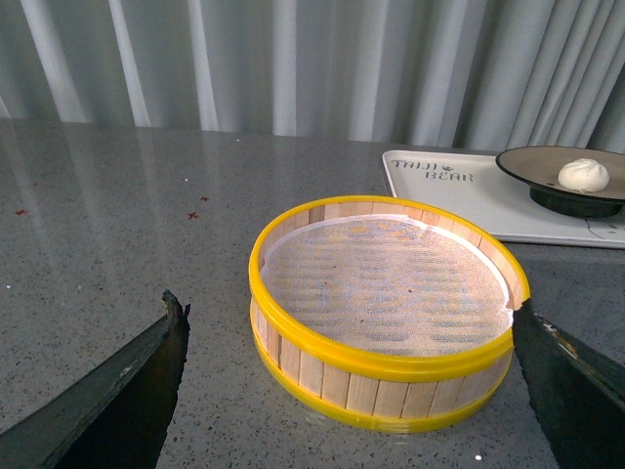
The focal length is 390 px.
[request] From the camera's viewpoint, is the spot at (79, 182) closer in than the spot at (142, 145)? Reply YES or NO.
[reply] YES.
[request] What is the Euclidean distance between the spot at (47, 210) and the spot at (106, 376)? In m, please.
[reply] 0.510 m.
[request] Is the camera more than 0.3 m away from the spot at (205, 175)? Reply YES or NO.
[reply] YES.
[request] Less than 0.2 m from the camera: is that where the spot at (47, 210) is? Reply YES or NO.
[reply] NO.
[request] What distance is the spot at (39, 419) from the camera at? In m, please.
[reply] 0.062 m.
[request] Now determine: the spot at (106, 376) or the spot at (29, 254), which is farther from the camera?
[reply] The spot at (29, 254).
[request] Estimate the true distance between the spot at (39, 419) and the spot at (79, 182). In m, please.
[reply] 0.582 m.
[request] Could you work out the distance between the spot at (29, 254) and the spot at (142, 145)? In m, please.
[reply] 0.338 m.
